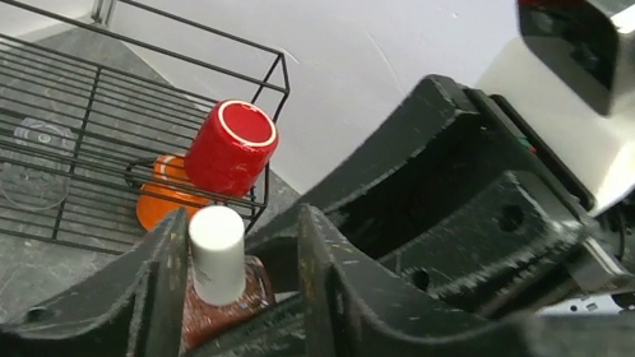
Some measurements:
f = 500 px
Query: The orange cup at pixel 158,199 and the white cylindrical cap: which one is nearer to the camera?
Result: Looks like the white cylindrical cap.
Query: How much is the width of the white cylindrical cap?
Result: Somewhere near 14 mm.
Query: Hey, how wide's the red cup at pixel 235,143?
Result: 81 mm, roughly.
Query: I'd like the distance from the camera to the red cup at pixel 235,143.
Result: It's about 528 mm away.
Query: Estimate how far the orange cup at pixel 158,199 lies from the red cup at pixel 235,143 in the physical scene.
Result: Estimated: 156 mm.
